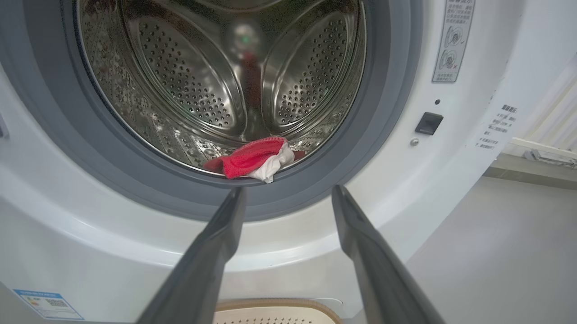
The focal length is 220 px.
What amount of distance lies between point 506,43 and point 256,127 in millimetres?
470

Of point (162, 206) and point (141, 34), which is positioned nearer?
point (162, 206)

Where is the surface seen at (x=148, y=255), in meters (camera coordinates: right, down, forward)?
(-0.178, 0.103, 0.272)

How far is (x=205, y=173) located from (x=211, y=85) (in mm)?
300

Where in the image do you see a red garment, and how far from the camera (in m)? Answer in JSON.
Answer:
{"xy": [247, 159], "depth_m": 0.305}

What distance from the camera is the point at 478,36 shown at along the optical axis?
0.171 m

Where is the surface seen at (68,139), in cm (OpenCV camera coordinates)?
(-19.7, -3.1, 18.6)

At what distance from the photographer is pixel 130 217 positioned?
0.247 meters

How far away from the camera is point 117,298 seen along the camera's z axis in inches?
12.43

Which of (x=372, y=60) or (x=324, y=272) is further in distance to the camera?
(x=324, y=272)

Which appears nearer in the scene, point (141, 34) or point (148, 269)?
point (148, 269)

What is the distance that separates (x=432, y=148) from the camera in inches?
9.20

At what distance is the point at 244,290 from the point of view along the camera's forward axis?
0.337m

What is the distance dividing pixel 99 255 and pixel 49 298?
0.553 feet

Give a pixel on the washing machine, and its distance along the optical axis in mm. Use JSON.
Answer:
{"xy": [89, 252], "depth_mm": 248}

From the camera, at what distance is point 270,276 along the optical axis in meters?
0.320

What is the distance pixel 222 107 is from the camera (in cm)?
53.2

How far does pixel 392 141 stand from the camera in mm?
227

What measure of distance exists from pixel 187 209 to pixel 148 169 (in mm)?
65
